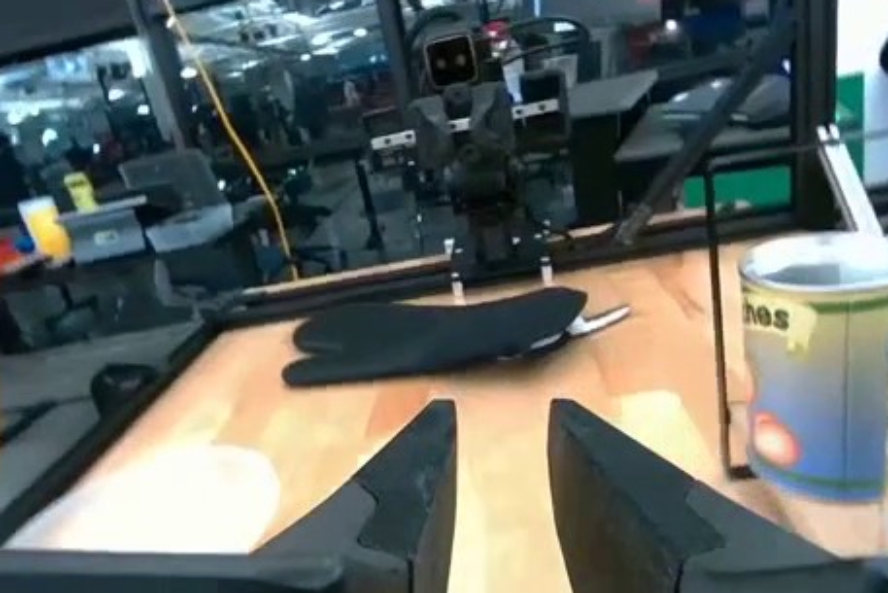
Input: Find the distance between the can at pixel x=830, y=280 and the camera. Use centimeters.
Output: 25.4 cm
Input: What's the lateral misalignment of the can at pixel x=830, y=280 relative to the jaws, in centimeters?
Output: Right by 14.8 cm
